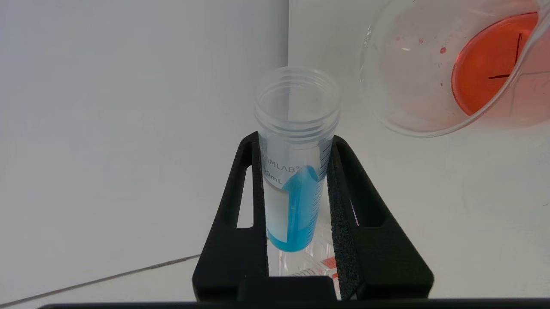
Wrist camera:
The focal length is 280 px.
- Of the two, the surface at (223, 171) and the surface at (143, 146), which is closest to the camera?
- the surface at (143, 146)
- What's the z-distance of the surface at (56, 71) from the camera?
- 27.8 centimetres
- What's the distance to the surface at (159, 200) from the camera position?
- 34.1 centimetres
- At what distance from the camera does the surface at (374, 198) appear?
- 9.0 centimetres
